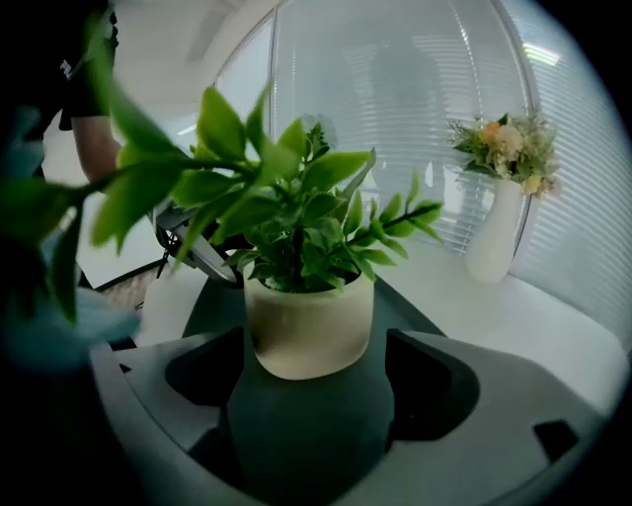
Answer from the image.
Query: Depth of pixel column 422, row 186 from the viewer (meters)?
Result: 0.378
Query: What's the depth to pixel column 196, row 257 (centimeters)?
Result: 12.3
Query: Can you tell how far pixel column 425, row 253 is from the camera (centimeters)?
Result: 35.4
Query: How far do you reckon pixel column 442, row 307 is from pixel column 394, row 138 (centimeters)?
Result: 50.6
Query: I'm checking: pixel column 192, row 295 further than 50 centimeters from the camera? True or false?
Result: false
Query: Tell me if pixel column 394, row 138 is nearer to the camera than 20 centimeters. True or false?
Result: false
